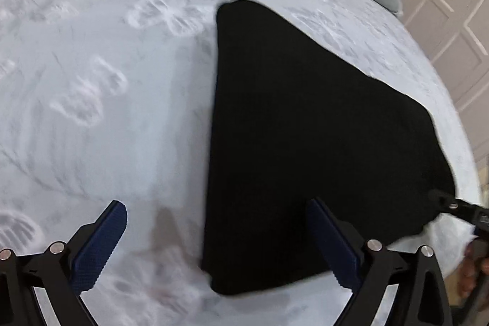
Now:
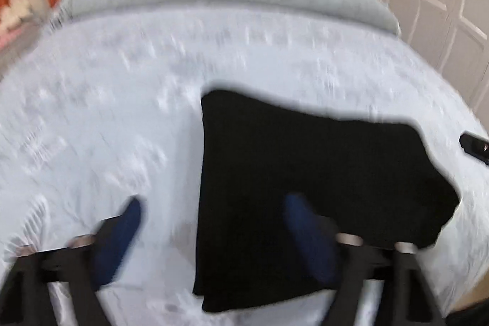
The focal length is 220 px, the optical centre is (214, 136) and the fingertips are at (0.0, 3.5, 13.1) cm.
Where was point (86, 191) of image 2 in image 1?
[27, 123]
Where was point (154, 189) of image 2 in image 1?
[108, 122]
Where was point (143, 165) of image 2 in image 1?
[97, 90]
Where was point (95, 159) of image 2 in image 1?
[43, 83]
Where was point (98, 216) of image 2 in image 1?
[36, 157]
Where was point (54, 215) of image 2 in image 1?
out of view
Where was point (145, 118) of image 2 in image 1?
[109, 35]
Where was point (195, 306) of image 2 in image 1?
[150, 285]
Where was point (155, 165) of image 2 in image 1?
[113, 91]
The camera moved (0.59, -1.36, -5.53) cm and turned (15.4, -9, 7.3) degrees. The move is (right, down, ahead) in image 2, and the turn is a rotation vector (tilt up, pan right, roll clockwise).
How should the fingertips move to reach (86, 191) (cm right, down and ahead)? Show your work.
Same point in image 1: (27, 123)
Lens distortion: too large to triangulate
Estimated depth ≈ 22.5 cm
Right of the camera ≈ -15.2 cm
Down from the camera ≈ 6.7 cm
Offset = (right, down, depth) − fingertips = (-15.2, 6.7, 22.5) − (0.0, 3.5, 13.1) = (-15.2, 3.2, 9.4) cm
Between the fingers? no
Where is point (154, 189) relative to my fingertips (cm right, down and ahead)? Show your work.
Same point in image 1: (108, 122)
Lens distortion: small
Without the rotation = (108, 122) rotated by (-15.4, 9, -7.3) degrees = (149, 192)
Disparity in x = 149 − 154 = -5 px, too small to triangulate
Estimated depth ≈ 23.2 cm
Right of the camera ≈ -6.6 cm
Down from the camera ≈ 5.9 cm
Offset = (right, down, depth) − fingertips = (-6.6, 5.9, 23.2) − (0.0, 3.5, 13.1) = (-6.6, 2.4, 10.1) cm
Between the fingers? no
